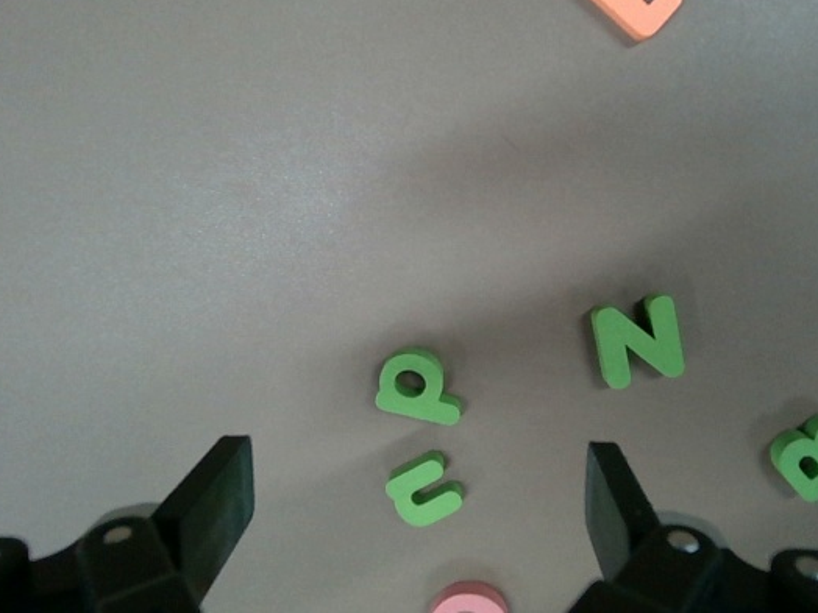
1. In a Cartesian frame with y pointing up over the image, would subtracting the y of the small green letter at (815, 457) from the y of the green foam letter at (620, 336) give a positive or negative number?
positive
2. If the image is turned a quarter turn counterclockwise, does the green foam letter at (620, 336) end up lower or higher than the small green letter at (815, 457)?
lower
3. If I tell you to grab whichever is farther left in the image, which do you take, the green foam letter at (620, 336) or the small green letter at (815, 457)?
the green foam letter
